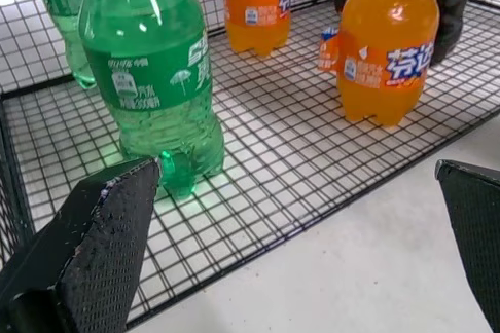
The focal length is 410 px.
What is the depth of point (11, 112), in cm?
36.4
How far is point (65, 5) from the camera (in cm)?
30.1
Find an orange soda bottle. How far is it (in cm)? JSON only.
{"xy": [384, 45], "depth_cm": 25.8}
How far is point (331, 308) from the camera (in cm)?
19.3
